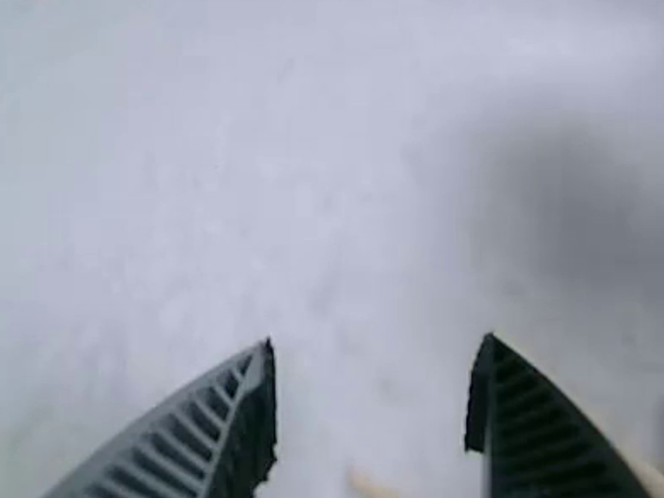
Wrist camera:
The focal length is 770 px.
the surface at (x=27, y=400) z-depth:
8.1 in
the surface at (x=53, y=466) camera distance:
7.7 in
the surface at (x=31, y=304) depth estimate:
8.6 in
camera depth of the surface at (x=120, y=358):
8.2 in
the surface at (x=578, y=152) depth estimate:
8.4 in
the surface at (x=527, y=389) depth:
4.8 in
the surface at (x=647, y=259) z distance from camera:
7.8 in
